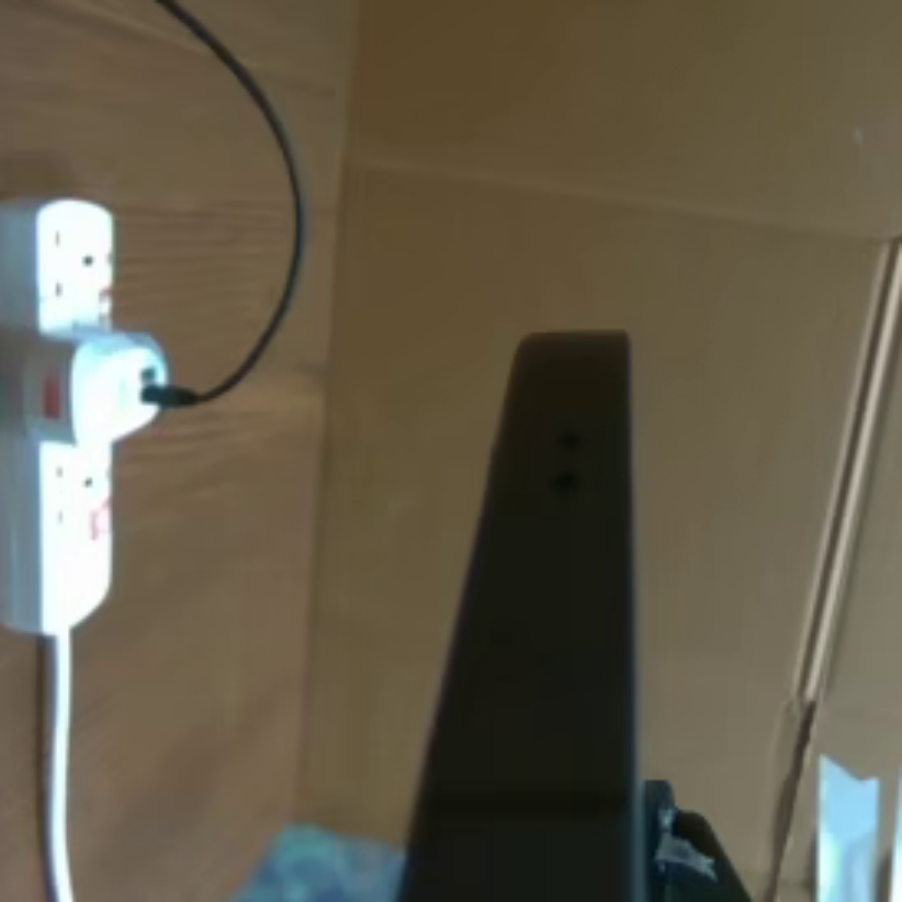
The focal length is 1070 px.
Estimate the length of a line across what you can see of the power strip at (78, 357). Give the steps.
Physical span ~ 20.4 cm
Opposite edges: (76, 202), (84, 616)
Span in the image = sqrt((84 - 76)**2 + (616 - 202)**2) = 414 px
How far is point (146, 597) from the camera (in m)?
0.66
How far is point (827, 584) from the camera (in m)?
0.89
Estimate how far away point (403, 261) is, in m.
0.87
